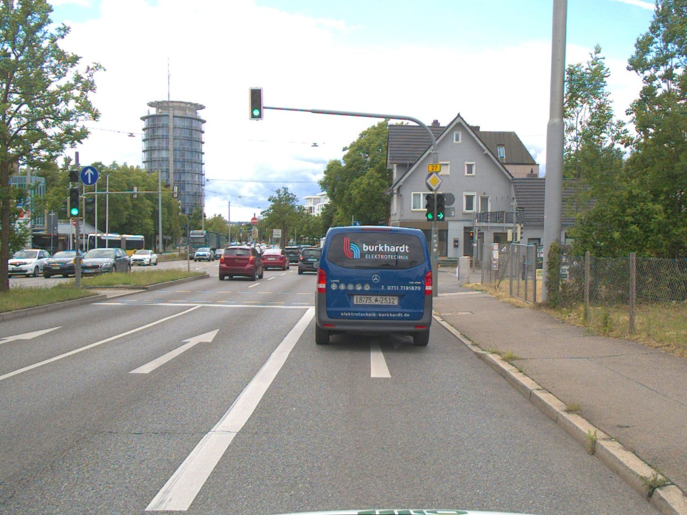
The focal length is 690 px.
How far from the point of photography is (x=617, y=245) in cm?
1534

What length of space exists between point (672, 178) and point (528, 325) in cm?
532

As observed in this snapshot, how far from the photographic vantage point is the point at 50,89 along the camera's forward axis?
16196mm

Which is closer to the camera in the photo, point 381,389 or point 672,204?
point 381,389

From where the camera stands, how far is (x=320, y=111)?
22.4 m

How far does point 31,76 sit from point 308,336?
8839 mm

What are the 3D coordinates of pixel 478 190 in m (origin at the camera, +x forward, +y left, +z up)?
(57.79, -11.37, 5.40)

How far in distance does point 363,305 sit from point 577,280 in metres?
7.42

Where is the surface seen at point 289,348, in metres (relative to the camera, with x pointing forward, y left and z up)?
(10.79, 0.84, -1.35)

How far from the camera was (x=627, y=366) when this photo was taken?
8.35 metres

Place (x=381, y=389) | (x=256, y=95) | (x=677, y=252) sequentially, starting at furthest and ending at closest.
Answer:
(x=256, y=95)
(x=677, y=252)
(x=381, y=389)

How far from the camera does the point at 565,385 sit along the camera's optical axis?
734 cm

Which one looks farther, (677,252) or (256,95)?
(256,95)

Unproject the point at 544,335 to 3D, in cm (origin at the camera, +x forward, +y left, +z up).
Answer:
(1174, -344, -128)

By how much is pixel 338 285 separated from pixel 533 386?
3.63 meters

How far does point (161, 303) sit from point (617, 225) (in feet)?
38.8

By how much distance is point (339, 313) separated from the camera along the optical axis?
10249 mm

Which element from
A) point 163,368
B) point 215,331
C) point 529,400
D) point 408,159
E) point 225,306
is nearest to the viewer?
point 529,400

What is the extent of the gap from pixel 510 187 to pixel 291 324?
152 ft

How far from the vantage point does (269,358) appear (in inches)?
389

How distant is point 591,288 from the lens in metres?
15.7

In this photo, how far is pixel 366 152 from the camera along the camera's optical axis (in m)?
75.5

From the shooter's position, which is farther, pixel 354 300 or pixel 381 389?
pixel 354 300
